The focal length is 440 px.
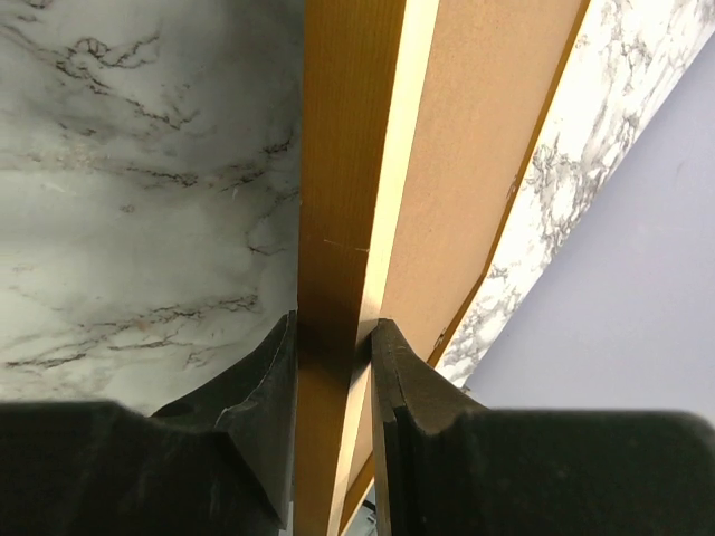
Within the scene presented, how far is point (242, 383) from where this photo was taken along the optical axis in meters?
0.088

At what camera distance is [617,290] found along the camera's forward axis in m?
0.685

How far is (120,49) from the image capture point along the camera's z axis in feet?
0.498

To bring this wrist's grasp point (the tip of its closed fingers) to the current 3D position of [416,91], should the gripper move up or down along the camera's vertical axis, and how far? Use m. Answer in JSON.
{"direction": "up", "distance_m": 0.059}

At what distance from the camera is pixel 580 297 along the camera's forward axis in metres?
0.709

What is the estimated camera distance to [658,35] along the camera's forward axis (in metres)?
0.497

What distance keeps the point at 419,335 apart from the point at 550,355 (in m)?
0.499

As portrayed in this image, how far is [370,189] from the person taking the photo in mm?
100

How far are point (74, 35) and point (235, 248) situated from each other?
0.119m

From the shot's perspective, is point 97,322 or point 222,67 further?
point 97,322

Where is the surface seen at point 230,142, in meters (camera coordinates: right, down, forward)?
(-0.060, -0.060, 0.201)

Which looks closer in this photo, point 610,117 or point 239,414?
point 239,414

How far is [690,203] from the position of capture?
2.135 feet

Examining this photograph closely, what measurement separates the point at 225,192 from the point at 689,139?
74.5 centimetres

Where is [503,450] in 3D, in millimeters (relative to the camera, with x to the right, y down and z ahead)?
(11, 13, 33)

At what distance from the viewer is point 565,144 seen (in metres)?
0.485

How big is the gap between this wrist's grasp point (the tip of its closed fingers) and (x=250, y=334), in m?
0.156

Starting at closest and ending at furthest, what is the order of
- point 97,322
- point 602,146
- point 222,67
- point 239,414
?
point 239,414 < point 222,67 < point 97,322 < point 602,146

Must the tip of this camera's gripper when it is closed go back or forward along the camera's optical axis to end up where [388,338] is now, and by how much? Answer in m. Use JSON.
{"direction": "back", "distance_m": 0.031}

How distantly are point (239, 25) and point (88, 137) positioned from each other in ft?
0.241

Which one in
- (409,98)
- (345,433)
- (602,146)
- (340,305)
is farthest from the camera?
(602,146)

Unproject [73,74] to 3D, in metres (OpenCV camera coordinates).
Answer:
(-0.097, -0.067, 0.146)

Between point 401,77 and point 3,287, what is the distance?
0.174 meters

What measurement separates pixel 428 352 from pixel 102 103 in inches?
11.57

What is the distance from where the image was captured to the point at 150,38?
0.156 metres

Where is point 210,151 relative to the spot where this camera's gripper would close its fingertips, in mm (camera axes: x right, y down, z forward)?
(-61, -74, 47)

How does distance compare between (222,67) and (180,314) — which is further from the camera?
(180,314)
